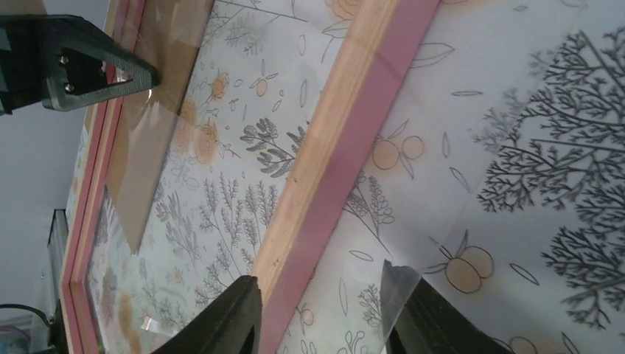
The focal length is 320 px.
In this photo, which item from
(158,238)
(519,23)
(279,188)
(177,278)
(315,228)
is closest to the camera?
(519,23)

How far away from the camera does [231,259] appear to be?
0.181 m

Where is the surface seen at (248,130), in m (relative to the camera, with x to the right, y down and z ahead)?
(-0.037, -0.028, 0.180)

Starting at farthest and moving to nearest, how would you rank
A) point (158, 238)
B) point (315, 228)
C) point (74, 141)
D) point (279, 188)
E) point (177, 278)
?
point (74, 141) → point (158, 238) → point (177, 278) → point (279, 188) → point (315, 228)

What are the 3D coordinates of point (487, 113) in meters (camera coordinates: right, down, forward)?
(0.052, -0.020, 0.094)

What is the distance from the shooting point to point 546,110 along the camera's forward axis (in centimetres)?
8.3

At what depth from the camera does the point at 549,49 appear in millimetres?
84

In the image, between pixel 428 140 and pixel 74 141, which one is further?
pixel 74 141

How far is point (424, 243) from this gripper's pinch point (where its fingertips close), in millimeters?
38

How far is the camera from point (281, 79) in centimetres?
16.2

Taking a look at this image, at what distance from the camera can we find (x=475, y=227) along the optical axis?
0.093 m

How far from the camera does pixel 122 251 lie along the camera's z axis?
316 mm

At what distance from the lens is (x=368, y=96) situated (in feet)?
0.350

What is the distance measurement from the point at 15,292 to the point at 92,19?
0.564m

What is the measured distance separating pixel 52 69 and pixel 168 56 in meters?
0.085

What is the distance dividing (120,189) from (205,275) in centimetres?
19.6

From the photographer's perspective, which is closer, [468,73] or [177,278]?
[468,73]

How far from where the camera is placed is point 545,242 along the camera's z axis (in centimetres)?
8.1

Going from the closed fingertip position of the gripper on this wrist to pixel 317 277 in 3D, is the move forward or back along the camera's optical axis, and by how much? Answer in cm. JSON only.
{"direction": "forward", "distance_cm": 4.0}

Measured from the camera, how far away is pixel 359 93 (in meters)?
0.104

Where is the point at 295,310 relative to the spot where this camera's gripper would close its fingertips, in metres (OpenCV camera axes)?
(-0.010, 0.025, 0.047)

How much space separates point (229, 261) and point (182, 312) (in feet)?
0.236

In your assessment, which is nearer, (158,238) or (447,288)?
(447,288)

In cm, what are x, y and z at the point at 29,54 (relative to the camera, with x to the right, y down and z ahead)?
(-21.1, -9.2, 23.3)

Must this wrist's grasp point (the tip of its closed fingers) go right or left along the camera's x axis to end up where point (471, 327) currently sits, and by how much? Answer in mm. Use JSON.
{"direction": "right", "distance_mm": 27}

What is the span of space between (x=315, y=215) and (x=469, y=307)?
5.8 centimetres

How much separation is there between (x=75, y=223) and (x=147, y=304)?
197mm
